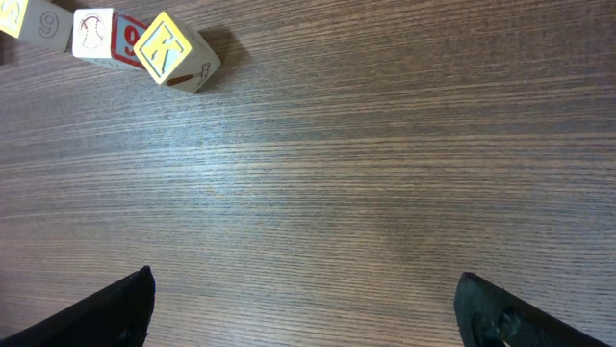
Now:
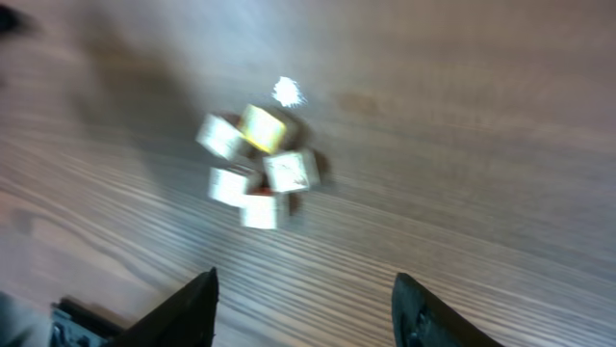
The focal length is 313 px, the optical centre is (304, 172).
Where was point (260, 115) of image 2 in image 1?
out of view
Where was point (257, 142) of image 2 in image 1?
out of view
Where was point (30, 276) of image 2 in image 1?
out of view
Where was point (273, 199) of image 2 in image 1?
out of view
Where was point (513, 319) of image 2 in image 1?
out of view
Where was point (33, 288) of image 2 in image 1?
out of view
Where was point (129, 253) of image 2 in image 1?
out of view
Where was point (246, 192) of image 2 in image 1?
out of view
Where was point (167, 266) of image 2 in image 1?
out of view
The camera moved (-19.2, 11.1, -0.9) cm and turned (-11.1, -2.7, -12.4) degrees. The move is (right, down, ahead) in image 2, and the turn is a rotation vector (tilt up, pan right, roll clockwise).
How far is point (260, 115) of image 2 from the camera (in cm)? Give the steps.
Same point in image 1: out of view, so can't triangulate
Depth by eye ~ 26.6 cm
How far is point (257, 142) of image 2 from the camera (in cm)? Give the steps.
Same point in image 1: out of view, so can't triangulate
Depth by eye ~ 27.2 cm
